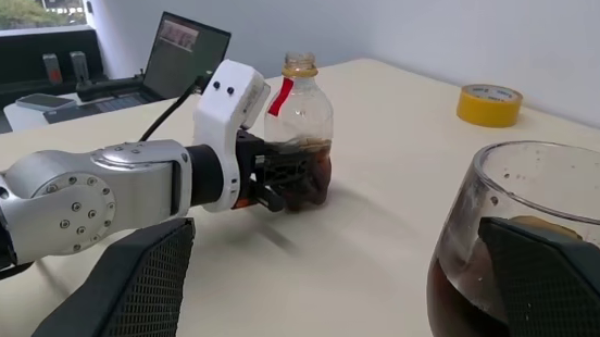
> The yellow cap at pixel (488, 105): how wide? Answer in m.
0.084 m
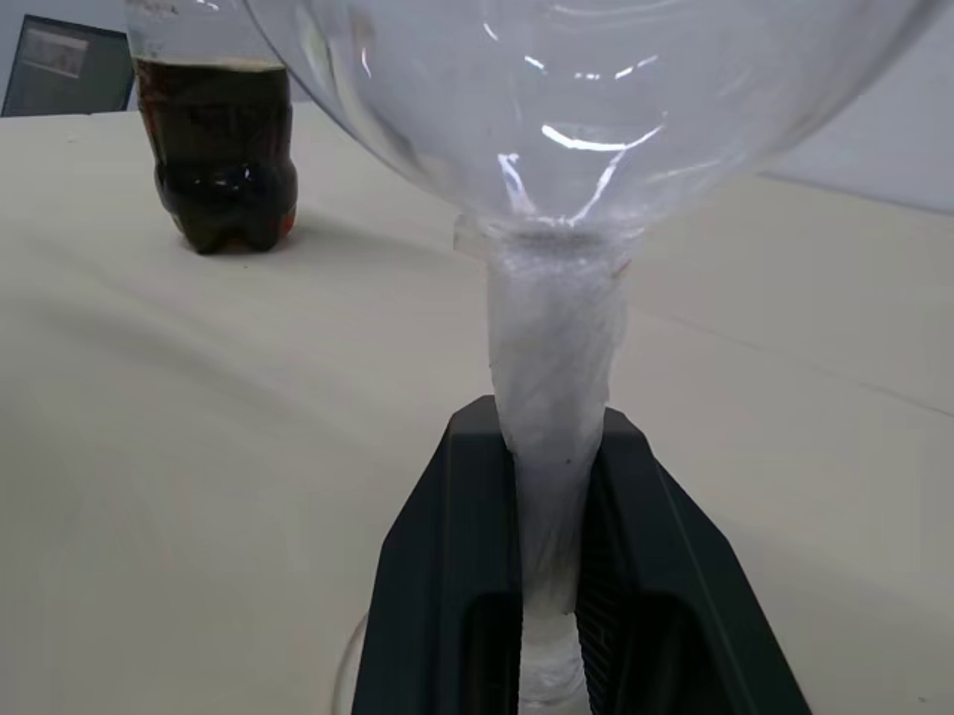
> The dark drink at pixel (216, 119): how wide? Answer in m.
0.058 m
